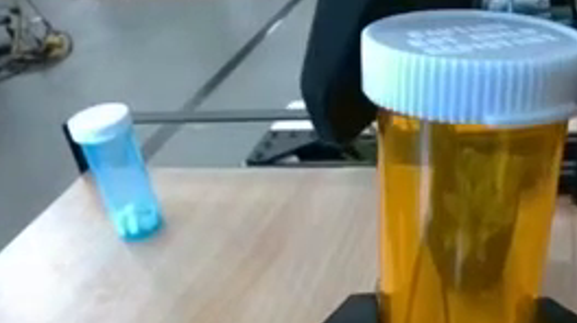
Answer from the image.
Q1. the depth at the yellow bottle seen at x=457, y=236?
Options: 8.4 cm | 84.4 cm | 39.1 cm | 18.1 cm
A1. 8.4 cm

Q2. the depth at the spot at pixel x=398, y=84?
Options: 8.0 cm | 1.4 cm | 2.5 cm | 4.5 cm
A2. 8.0 cm

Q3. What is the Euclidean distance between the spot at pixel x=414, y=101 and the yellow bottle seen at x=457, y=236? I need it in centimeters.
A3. 1.8 cm

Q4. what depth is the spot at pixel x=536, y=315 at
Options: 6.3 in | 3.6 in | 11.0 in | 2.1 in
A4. 3.6 in

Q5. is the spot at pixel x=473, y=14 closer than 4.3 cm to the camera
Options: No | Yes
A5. No

